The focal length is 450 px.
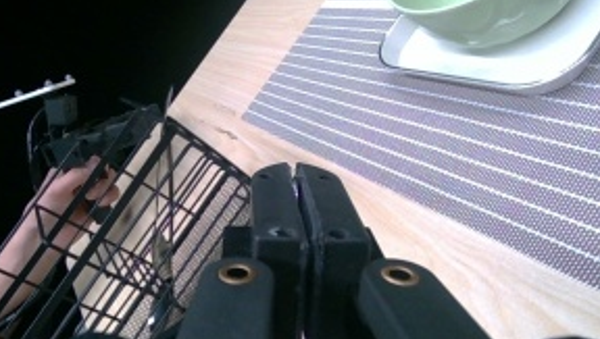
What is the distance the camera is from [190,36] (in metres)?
1.215

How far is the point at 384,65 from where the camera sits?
38.6 cm

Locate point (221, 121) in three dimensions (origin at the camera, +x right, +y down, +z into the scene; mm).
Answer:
(-90, -55, 513)

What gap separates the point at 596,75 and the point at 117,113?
1.107 m

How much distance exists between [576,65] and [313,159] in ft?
0.620

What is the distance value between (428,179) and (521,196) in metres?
0.057

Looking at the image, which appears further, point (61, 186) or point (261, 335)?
point (61, 186)

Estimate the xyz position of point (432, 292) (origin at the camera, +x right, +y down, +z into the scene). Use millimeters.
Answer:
(19, 18, 69)

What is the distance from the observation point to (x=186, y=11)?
1.189 meters

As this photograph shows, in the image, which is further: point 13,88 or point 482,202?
point 13,88

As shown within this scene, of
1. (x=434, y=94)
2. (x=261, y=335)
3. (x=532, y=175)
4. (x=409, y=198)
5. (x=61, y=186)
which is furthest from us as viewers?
(x=61, y=186)

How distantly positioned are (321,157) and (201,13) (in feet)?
3.220

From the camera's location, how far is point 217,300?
0.064 meters

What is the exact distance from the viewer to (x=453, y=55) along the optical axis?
338mm

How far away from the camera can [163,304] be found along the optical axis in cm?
35.6

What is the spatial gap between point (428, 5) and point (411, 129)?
0.091 meters

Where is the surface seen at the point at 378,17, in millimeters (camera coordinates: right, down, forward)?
(70, -140, 426)

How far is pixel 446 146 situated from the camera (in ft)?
1.004

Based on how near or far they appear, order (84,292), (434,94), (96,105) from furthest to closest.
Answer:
(96,105), (84,292), (434,94)

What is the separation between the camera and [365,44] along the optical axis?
0.415m

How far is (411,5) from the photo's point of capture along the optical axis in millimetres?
324

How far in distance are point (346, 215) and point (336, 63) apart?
36.1cm

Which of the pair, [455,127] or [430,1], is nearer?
[455,127]
